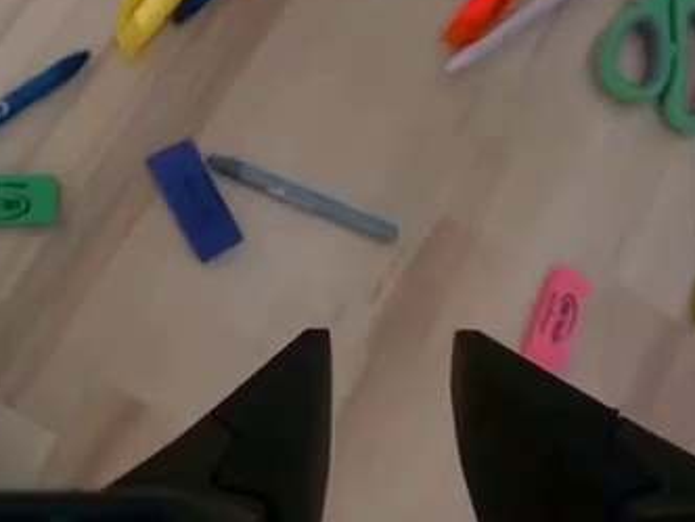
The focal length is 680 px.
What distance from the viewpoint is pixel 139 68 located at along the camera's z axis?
0.284 metres

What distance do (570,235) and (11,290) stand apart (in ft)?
0.824

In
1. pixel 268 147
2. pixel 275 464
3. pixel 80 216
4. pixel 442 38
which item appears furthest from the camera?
pixel 442 38

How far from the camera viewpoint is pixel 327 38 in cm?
30.8

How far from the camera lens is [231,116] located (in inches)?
11.53

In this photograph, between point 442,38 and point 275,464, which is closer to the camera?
point 275,464

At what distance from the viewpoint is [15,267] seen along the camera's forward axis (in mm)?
264

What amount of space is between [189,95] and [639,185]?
226 mm

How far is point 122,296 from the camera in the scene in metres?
0.274

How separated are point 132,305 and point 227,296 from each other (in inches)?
1.50

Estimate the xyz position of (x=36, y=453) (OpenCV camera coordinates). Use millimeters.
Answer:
(-120, 74, 260)

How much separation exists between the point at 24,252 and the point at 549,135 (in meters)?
0.245

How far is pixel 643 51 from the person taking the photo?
0.354m

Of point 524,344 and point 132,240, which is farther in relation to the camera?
point 524,344

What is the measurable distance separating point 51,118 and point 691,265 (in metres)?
0.313

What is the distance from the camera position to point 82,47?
27.9cm

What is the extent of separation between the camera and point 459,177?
0.319m

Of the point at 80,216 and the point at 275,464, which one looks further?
the point at 80,216

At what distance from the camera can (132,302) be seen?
27.4 cm

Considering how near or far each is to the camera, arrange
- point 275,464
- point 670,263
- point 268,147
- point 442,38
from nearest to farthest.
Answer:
1. point 275,464
2. point 268,147
3. point 442,38
4. point 670,263

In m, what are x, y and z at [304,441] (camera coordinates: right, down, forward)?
(-0.005, 0.020, 0.076)

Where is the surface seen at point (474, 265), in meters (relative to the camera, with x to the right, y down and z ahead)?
(0.059, 0.002, 0.316)

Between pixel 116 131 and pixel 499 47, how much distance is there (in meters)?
0.186
